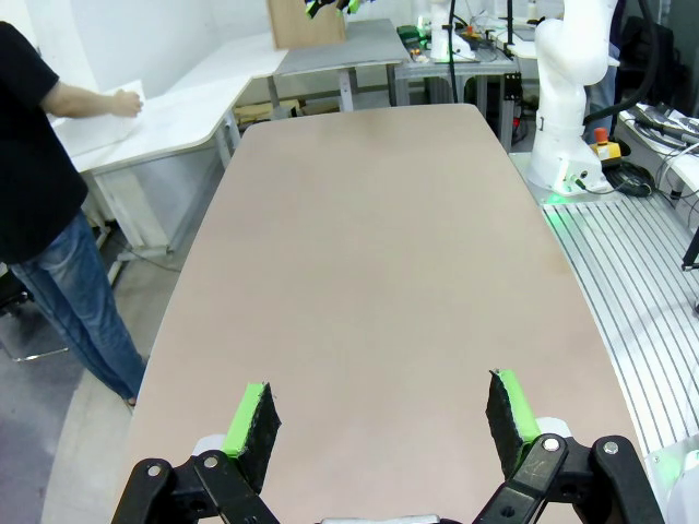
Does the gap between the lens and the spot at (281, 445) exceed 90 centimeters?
no
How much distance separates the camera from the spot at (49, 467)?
about 124.8 centimeters
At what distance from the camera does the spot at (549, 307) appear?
about 47.9 centimeters
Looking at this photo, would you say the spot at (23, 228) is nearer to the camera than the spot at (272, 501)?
no
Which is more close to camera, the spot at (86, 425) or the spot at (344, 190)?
the spot at (344, 190)
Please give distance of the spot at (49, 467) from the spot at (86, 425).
about 30.6 centimeters
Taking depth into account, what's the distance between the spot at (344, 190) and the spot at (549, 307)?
about 41.7 centimeters
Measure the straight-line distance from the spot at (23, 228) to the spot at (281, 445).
about 88.9 centimeters
